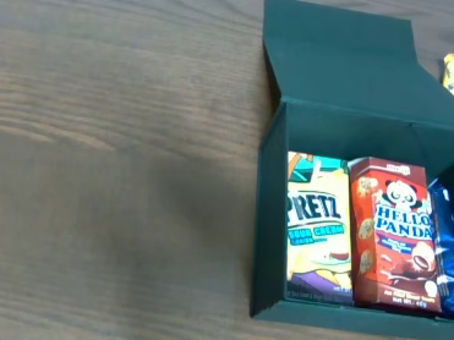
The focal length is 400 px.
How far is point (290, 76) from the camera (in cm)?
39.1
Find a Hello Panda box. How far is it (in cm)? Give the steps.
Position in the image: (392, 202)
Opposite edges: (354, 237), (433, 234)
Span in pixels = √((433 − 354)² + (237 − 234)²) = 79 px
Physical span ≈ 6.8 cm
Distance from the camera = focal length × physical span / span in pixels = 400 × 6.8 / 79 = 34.4 cm
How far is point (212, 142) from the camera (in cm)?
42.0
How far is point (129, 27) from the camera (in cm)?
47.2
